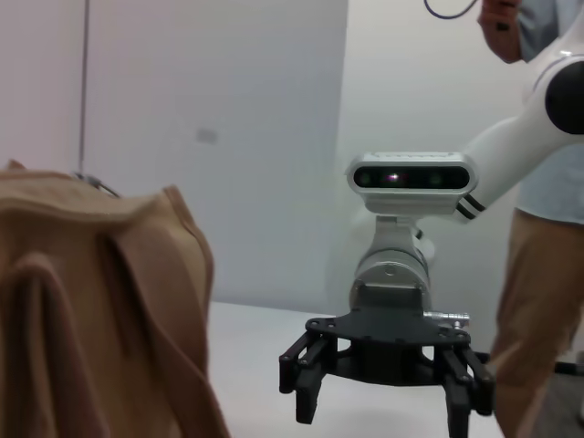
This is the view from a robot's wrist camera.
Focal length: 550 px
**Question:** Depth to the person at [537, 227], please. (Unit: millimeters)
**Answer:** 1205 millimeters.

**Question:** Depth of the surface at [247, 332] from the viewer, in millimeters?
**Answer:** 811 millimeters.

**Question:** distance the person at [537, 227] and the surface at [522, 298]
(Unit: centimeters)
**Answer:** 18 centimeters.

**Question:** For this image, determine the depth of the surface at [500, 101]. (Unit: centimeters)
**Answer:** 199 centimeters.

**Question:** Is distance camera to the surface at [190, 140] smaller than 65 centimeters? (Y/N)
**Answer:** N.

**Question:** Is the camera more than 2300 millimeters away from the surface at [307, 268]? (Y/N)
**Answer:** N.

